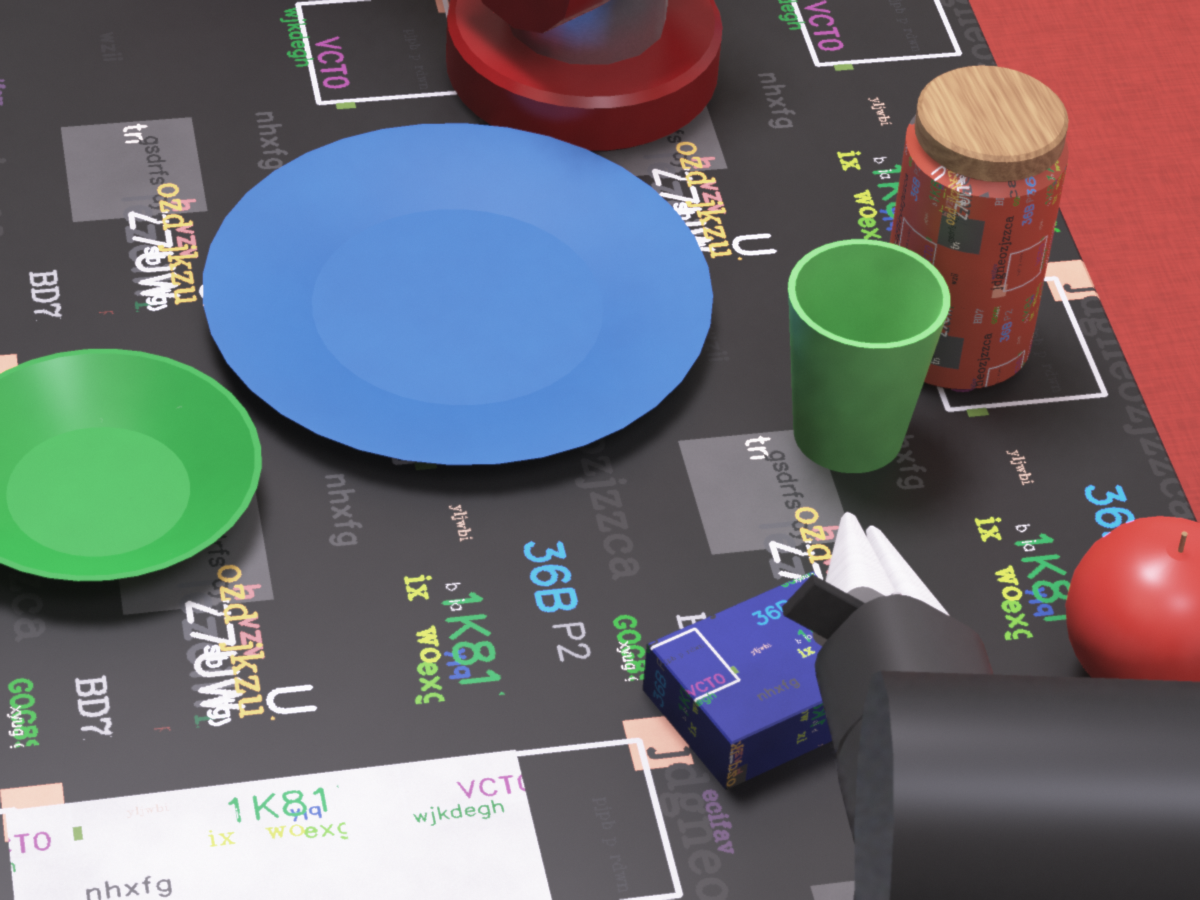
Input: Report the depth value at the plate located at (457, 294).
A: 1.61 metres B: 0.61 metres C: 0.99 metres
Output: A
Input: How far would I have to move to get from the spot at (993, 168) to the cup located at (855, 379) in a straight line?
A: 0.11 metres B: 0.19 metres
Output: A
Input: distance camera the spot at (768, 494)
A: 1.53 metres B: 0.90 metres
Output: A
